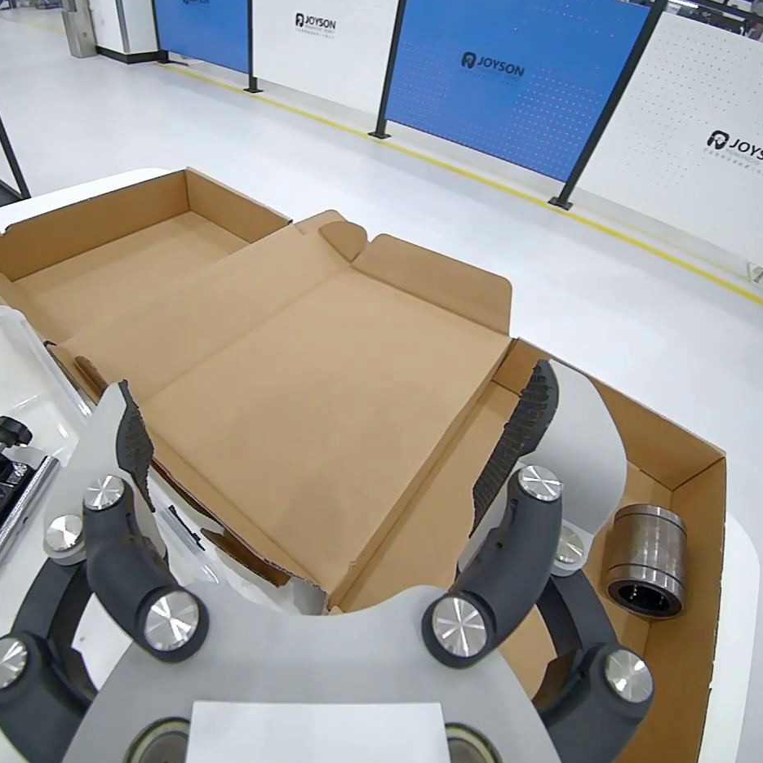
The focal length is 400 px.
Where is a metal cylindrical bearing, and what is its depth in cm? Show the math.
Pixel: (648, 562)
Edges: (642, 616), (645, 503)
Size in pixels = sqrt((645 - 642)^2 + (616 - 503)^2) = 113 px
Actual size: about 8.2 cm
Depth = focal length * actual size / size in pixels = 400 * 8.2 / 113 = 29.0 cm
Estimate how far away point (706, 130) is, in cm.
180.0
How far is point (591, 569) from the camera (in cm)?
30.8
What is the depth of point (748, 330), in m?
1.718
